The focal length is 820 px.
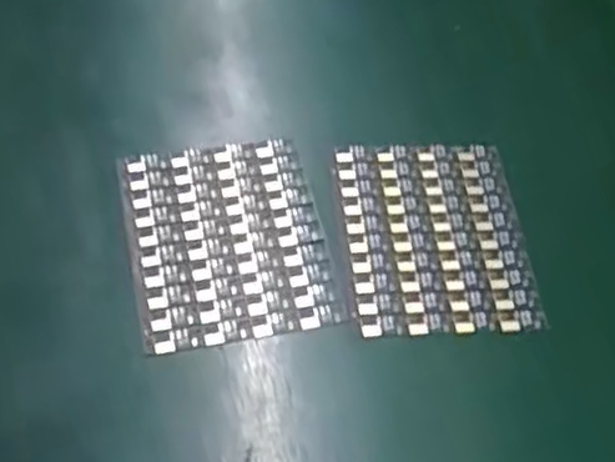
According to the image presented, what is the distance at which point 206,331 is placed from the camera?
0.329m

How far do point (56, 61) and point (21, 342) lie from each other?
5.82 inches

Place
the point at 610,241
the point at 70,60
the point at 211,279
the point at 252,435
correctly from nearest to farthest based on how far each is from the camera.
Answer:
the point at 252,435, the point at 211,279, the point at 70,60, the point at 610,241

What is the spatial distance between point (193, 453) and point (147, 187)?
0.122 metres

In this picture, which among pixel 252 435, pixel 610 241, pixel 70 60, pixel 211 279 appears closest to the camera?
pixel 252 435

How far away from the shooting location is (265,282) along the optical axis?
34.3 centimetres

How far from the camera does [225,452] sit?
0.304 metres

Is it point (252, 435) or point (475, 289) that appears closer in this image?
point (252, 435)

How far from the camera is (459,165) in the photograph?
15.31 inches

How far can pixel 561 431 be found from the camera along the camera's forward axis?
19.50 inches

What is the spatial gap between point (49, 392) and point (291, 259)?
0.367 feet

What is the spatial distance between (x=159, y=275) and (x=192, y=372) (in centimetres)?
4.5

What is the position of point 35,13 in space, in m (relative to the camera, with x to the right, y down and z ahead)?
(-0.137, -0.110, 0.410)

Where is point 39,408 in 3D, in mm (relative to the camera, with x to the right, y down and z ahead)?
(-100, 67, 304)

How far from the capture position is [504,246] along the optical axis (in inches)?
14.46

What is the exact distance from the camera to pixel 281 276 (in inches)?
13.61

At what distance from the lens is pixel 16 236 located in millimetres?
340

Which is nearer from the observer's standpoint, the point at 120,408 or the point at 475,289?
the point at 120,408

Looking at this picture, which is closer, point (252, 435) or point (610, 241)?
point (252, 435)

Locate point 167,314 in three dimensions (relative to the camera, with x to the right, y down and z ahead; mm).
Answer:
(-57, 34, 331)

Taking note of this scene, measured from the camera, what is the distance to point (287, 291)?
0.342 metres

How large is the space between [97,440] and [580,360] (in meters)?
0.308

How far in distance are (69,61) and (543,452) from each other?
35.4cm
